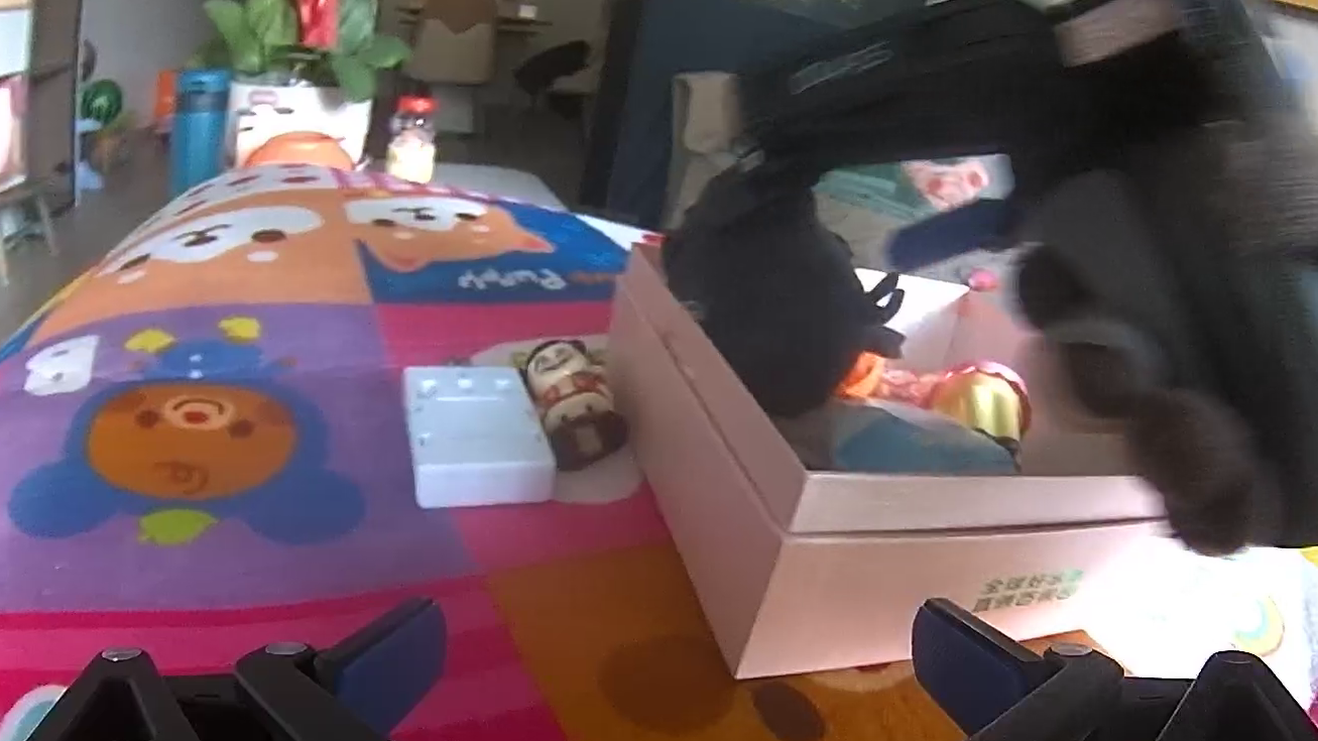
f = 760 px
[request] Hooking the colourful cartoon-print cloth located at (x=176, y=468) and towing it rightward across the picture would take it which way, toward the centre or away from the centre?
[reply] toward the centre
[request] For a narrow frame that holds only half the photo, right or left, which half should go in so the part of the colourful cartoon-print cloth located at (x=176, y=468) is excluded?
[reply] right
